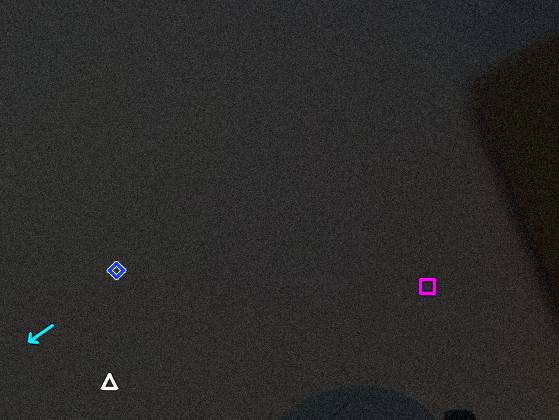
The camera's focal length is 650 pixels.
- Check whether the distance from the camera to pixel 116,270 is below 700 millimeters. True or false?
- True
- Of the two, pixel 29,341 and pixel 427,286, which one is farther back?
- Pixel 427,286
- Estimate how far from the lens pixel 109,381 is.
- 504 millimeters
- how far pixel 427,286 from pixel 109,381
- 396 millimeters
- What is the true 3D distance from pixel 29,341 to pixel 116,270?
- 88 millimeters
